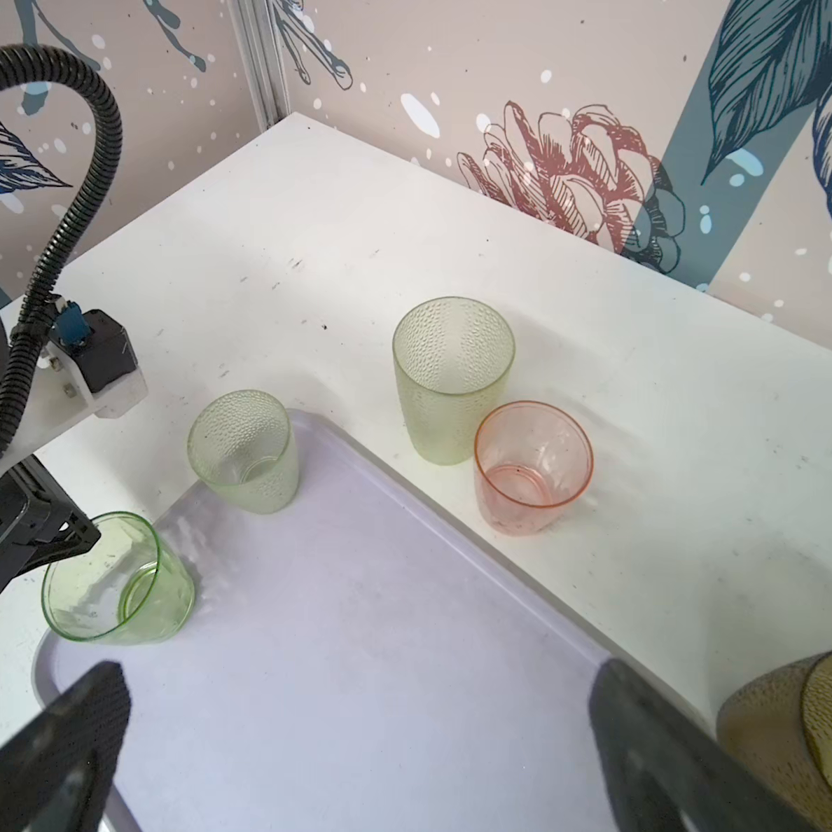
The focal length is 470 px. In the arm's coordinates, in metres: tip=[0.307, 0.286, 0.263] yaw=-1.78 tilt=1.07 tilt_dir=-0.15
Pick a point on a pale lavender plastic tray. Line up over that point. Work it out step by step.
Pale lavender plastic tray: pixel (364, 695)
Spot straight below the gripper: (398, 734)
Error right in the image ≈ -0.022 m
Error up in the image ≈ 0.020 m
Image right, in the arm's axes = (cos(yaw), sin(yaw)) = (cos(-1.78), sin(-1.78)) = (-0.208, -0.978)
Image up, in the arm's axes = (-sin(yaw), cos(yaw)) = (0.978, -0.208)
Move = error right × image right + error up × image up = -0.022 × (-0.208, -0.978) + 0.020 × (0.978, -0.208) = (0.024, 0.017) m
Target = tip + move = (0.307, 0.286) + (0.024, 0.017) = (0.331, 0.303) m
Distance to move = √(0.024² + 0.017²) = 0.029 m
Lined up before the move (within 0.02 m)? 0.029 ≥ 0.02, so no
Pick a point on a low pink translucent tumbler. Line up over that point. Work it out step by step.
Low pink translucent tumbler: pixel (546, 462)
Spot straight below the gripper: (398, 734)
Error right in the image ≈ 0.120 m
Error up in the image ≈ 0.159 m
Image right, in the arm's axes = (cos(yaw), sin(yaw)) = (cos(-1.78), sin(-1.78)) = (-0.208, -0.978)
Image up, in the arm's axes = (-sin(yaw), cos(yaw)) = (0.978, -0.208)
Move = error right × image right + error up × image up = 0.120 × (-0.208, -0.978) + 0.159 × (0.978, -0.208) = (0.131, -0.150) m
Target = tip + move = (0.307, 0.286) + (0.131, -0.150) = (0.438, 0.136) m
Distance to move = √(0.131² + (-0.150)²) = 0.199 m
Lined up before the move (within 0.02 m)? 0.199 ≥ 0.02, so no
